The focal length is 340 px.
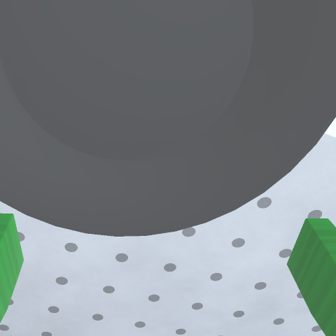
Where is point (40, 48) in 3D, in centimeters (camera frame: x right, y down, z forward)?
(-7.5, -7.0, 19.1)

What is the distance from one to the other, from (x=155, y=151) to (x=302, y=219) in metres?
0.14

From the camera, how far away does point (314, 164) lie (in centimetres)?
26.2

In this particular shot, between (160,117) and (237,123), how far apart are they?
0.166 ft

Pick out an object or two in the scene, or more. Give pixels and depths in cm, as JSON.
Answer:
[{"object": "plate", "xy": [124, 98], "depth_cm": 21.4}]

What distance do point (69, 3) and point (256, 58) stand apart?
11.2cm

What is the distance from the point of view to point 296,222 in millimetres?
292

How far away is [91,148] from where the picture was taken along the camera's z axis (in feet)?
0.76

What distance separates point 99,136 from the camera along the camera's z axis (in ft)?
0.74

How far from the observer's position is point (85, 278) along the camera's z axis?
0.31 metres

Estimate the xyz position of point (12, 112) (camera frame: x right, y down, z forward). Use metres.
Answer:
(-0.101, -0.036, 0.208)

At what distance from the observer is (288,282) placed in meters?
0.33

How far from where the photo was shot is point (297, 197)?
27.8 centimetres

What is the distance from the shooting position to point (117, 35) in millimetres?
193
